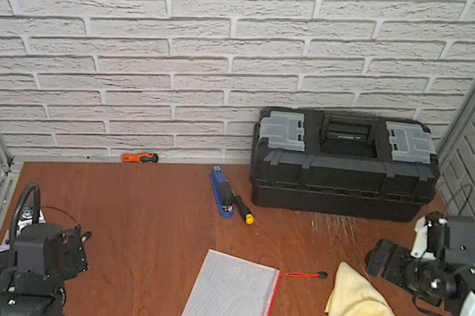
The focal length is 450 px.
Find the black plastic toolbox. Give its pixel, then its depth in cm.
(336, 167), 99.6 cm
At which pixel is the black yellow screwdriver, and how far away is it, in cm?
(243, 209), 111.4 cm
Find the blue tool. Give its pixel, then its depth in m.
(224, 197), 1.089 m
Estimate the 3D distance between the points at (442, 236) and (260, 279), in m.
0.417
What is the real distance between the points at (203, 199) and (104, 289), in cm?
33.3
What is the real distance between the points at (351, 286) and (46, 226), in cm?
65.1
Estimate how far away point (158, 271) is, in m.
1.022
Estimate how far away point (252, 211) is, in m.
1.125
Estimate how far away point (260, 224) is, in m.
1.106
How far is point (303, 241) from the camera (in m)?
1.072
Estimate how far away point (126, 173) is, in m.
1.209
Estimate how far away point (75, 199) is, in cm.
115.2
